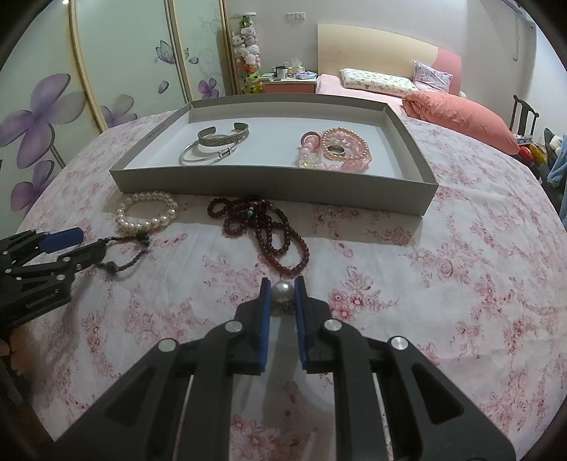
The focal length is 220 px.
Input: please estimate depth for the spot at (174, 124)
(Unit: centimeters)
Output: 28.8 cm
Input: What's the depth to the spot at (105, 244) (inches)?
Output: 6.1 in
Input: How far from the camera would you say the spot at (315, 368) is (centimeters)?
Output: 6.3 cm
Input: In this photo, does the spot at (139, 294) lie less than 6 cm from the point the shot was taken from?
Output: No
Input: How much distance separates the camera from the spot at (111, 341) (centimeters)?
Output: 10.5 cm
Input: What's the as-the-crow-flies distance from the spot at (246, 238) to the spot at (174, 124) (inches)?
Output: 10.4 in
